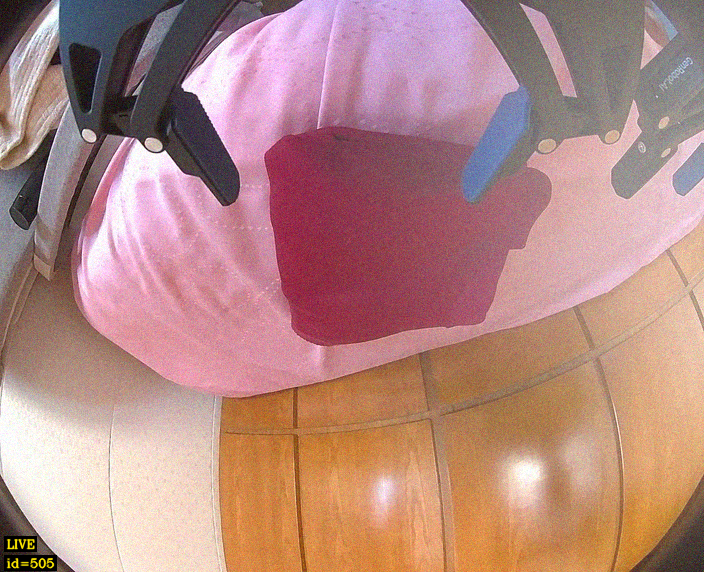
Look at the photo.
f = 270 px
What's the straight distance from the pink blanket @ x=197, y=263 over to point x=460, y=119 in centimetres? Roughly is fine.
30
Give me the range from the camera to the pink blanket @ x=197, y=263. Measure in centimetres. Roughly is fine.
28
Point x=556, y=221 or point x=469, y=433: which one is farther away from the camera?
point x=469, y=433
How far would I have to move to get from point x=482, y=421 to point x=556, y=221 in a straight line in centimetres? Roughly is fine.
41
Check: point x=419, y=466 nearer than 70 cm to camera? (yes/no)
Yes.
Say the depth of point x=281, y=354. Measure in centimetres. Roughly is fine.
48
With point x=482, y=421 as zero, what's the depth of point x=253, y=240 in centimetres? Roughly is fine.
-19
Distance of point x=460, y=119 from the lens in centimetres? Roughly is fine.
18
